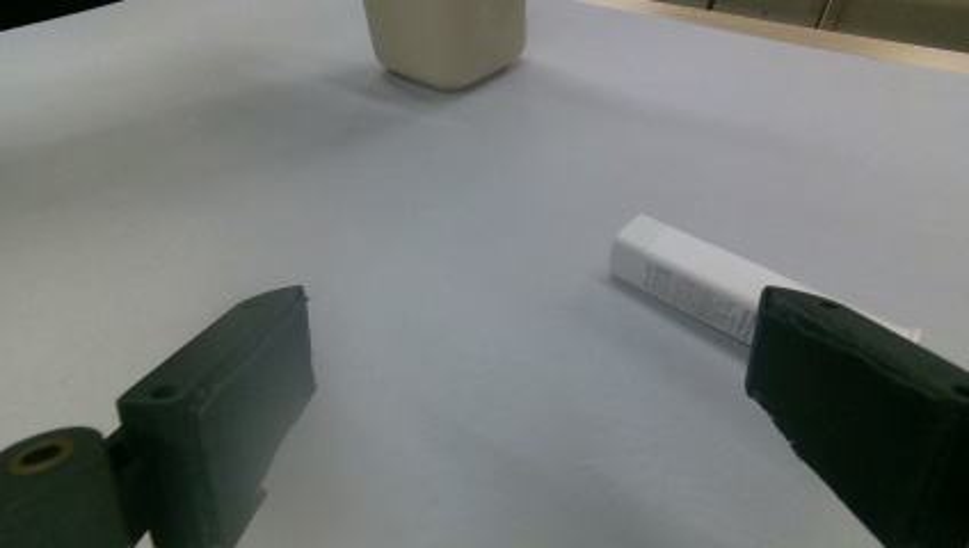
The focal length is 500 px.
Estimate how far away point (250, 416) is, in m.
0.071
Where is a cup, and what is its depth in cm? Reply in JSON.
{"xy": [446, 39], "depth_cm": 27.5}
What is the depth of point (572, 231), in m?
0.209
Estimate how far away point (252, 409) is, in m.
0.072
